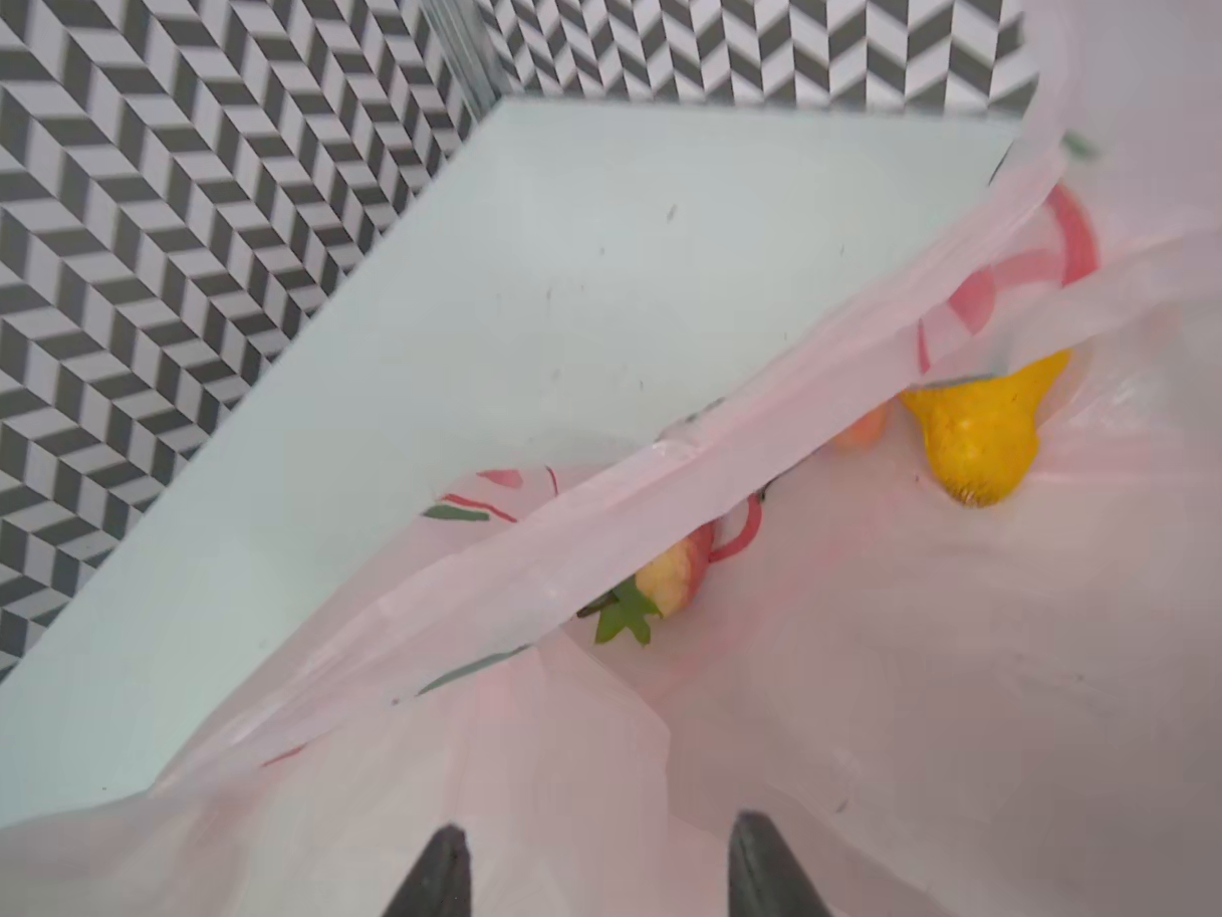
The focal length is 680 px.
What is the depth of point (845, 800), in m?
0.23
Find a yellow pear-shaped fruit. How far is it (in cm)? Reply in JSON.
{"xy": [980, 417], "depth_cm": 26.4}
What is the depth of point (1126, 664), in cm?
22.7
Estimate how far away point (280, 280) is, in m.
0.56
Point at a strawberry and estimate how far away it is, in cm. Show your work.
Pixel: (665, 585)
Endpoints: (596, 640), (709, 560)
Size in the image = √((709 - 596)² + (640 - 560)²) = 138 px
Real size ≈ 5.8 cm
Depth = focal length × real size / size in the image = 680 × 5.8 / 138 = 28.6 cm
